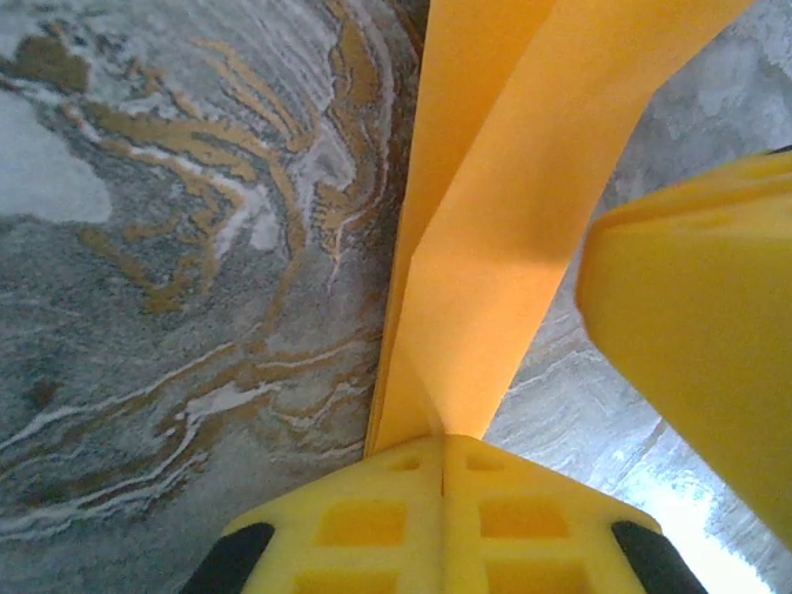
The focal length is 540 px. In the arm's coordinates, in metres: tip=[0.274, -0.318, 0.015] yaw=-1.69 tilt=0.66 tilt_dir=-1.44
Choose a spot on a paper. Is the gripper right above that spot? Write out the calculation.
Paper: pixel (557, 32)
Spot straight below the gripper: (432, 462)
Error right in the image ≈ 0.017 m
Error up in the image ≈ 0.069 m
Image right, in the arm's axes = (cos(yaw), sin(yaw)) = (cos(-1.69), sin(-1.69)) = (-0.119, -0.993)
Image up, in the arm's axes = (-sin(yaw), cos(yaw)) = (0.993, -0.119)
Move = error right × image right + error up × image up = 0.017 × (-0.119, -0.993) + 0.069 × (0.993, -0.119) = (0.066, -0.025) m
Target = tip + move = (0.274, -0.318) + (0.066, -0.025) = (0.340, -0.343) m
Distance to move = √(0.066² + (-0.025)²) = 0.071 m
Lined up (within 0.02 m)? 0.071 ≥ 0.02, so no
